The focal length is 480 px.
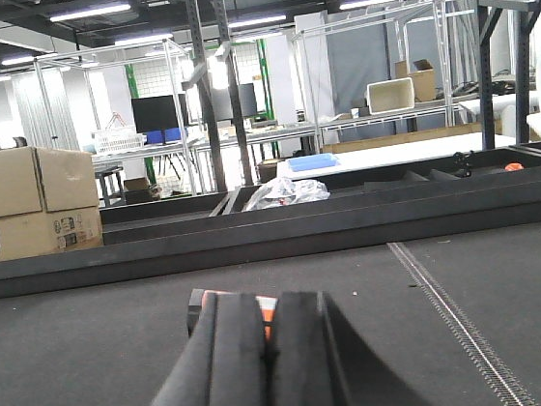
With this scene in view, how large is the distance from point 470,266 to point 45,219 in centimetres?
81.0

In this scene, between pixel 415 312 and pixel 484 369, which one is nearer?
pixel 484 369

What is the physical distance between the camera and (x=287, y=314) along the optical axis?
0.104 meters

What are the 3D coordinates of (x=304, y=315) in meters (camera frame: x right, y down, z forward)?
(0.007, 0.024, 0.103)

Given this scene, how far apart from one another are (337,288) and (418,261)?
6.22 inches

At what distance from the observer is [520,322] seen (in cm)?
58.6

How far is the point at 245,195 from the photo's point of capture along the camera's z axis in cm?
190.5

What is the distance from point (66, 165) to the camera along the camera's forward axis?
1.087 m

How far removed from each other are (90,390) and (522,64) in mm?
1834

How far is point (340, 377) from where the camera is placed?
0.085 meters

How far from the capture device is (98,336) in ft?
2.430

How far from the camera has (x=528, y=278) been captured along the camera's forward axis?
691 mm

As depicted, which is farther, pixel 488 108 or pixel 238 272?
pixel 488 108

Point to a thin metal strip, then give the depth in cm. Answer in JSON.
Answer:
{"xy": [461, 339], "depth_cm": 57.0}

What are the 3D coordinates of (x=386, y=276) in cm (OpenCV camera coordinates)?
(18.8, 11.9, 77.4)

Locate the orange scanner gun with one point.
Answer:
(265, 312)

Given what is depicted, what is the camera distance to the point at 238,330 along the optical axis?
99 mm

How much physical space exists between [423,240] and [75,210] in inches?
30.17

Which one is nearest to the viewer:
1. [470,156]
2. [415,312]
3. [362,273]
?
[415,312]
